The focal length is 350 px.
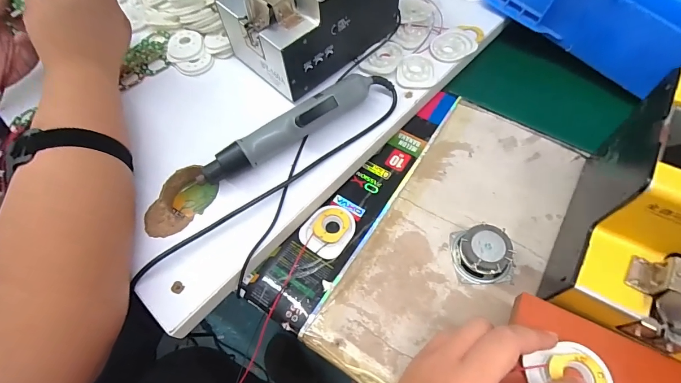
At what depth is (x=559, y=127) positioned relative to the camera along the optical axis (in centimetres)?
52.0

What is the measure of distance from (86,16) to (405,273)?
0.43 m

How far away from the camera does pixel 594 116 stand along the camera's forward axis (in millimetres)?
496

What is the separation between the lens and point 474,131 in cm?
42.5

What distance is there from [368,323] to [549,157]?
0.28 m

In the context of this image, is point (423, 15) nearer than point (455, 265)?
No

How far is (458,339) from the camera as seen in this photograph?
265 mm

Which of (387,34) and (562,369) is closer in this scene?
(562,369)

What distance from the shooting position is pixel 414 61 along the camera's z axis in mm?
446

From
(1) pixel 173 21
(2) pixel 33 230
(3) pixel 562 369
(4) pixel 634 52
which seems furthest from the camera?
(1) pixel 173 21

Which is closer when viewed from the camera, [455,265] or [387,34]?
[455,265]

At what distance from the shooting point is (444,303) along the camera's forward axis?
0.34 metres

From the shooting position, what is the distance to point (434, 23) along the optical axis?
473mm

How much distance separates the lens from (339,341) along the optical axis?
0.32 m

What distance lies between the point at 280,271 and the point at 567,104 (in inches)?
18.49

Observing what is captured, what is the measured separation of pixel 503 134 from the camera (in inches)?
16.50

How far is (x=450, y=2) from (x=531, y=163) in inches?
10.35

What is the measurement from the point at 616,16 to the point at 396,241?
0.35 m

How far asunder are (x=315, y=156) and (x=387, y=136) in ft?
0.30

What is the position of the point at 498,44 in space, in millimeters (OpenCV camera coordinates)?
(233, -215, 516)

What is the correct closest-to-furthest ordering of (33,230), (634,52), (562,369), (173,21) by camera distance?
1. (562,369)
2. (33,230)
3. (634,52)
4. (173,21)

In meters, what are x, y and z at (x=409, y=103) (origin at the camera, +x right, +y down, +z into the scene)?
(0.083, -0.106, 0.422)

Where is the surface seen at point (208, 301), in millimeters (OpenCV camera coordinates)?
(-121, 100, 320)
